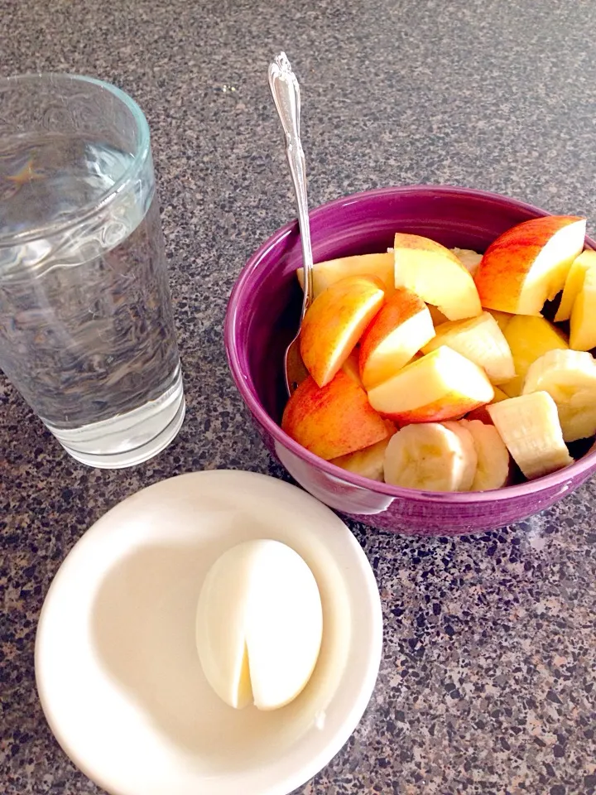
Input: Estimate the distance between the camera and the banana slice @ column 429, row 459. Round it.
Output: about 35cm
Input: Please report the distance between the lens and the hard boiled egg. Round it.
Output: about 34cm
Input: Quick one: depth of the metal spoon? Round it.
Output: about 40cm
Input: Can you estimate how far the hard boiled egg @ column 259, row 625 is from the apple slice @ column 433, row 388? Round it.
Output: about 10cm
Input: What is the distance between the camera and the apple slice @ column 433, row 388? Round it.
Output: about 35cm
